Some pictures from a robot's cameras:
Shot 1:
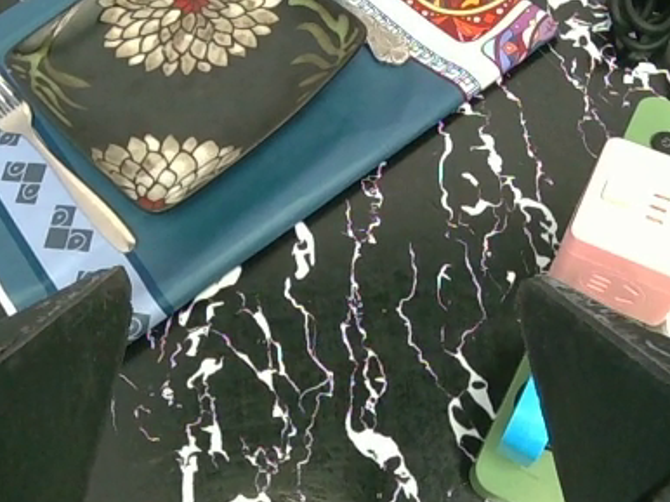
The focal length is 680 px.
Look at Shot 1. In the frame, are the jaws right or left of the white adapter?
Left

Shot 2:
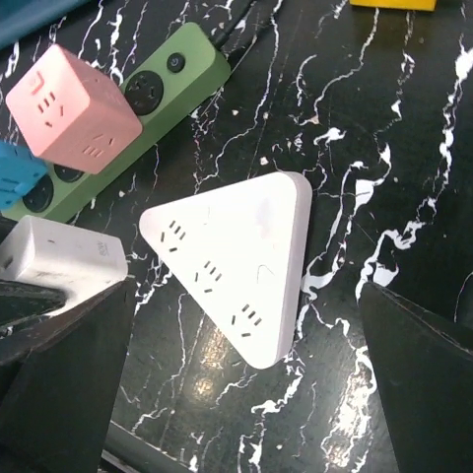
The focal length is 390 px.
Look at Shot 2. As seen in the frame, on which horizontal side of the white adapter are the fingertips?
Right

